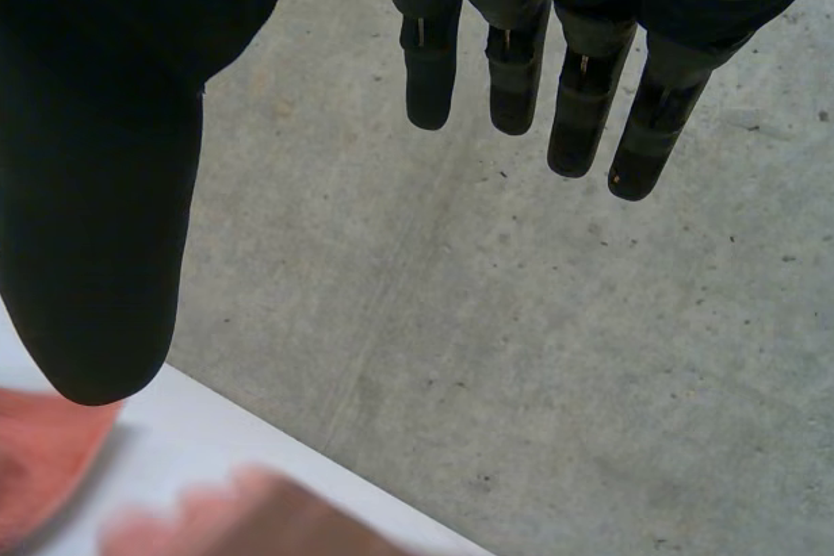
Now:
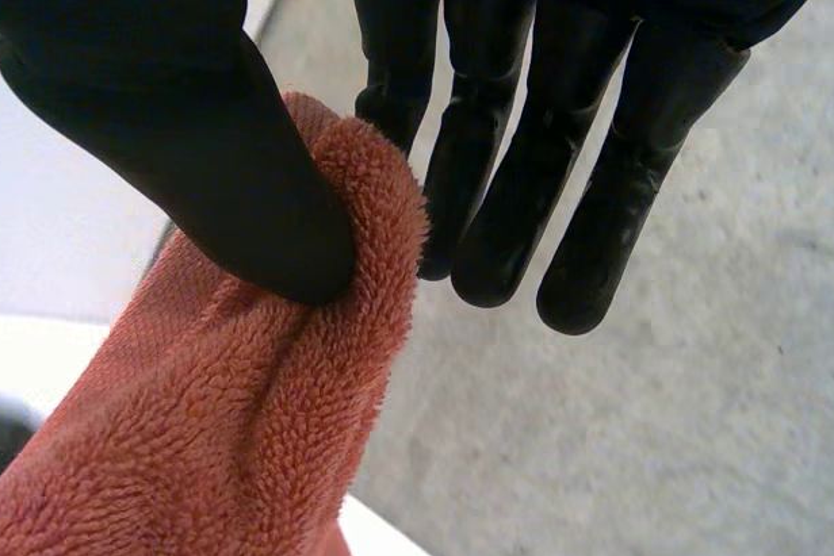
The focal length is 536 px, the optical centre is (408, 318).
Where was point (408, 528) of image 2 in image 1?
[364, 470]
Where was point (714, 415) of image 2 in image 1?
[670, 313]
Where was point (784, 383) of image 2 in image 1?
[737, 271]
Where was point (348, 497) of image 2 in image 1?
[298, 443]
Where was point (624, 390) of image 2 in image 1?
[578, 297]
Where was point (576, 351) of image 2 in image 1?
[525, 262]
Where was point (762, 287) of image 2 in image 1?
[709, 175]
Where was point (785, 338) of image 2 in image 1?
[735, 225]
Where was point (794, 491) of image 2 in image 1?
[753, 380]
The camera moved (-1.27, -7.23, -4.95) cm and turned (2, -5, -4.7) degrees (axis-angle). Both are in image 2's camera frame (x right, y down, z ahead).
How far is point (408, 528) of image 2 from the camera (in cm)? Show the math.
Same point in image 1: (364, 470)
Lens distortion: small
With the camera's turn undone = (364, 470) rotated by (-2, 5, 4.7) degrees = (397, 487)
Disparity in y = 487 - 528 = -41 px
Pixels from centre = 487 - 318 = 169 px
Depth = (focal length × move down - pixels from centre × move ahead) / disparity = (536 × (-7.23) - 169 × (-4.95)) / (-41) = (-3875.28 - (-836.55)) / (-41) = -3038.73 / (-41) = 74.1 cm
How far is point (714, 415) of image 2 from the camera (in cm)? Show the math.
Same point in image 1: (670, 313)
Lens distortion: small
With the camera's turn undone = (670, 313) rotated by (-2, 5, 4.7) degrees = (730, 356)
Disparity in y = 356 - 415 = -59 px
Pixels from centre = 356 - 318 = 38 px
Depth = (focal length × move down - pixels from centre × move ahead) / disparity = (536 × (-7.23) - 38 × (-4.95)) / (-59) = (-3875.28 - (-188.1)) / (-59) = -3687.18 / (-59) = 62.5 cm
